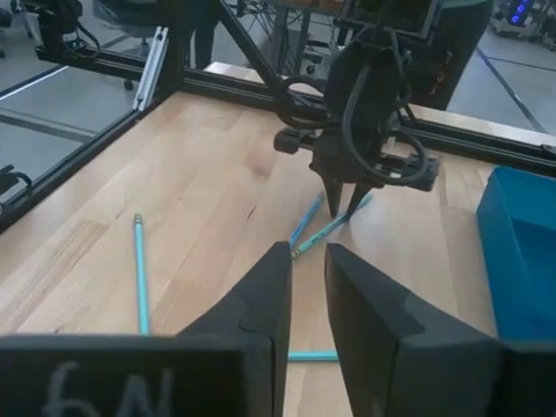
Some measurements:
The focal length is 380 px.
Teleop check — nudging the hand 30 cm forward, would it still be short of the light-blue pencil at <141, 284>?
no

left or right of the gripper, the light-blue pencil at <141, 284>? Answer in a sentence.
With the gripper as reference, the light-blue pencil at <141, 284> sits to the left.

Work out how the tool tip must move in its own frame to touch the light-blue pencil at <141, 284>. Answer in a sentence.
The gripper should go 13.3 cm left, 13.6 cm down and 20.4 cm forward.

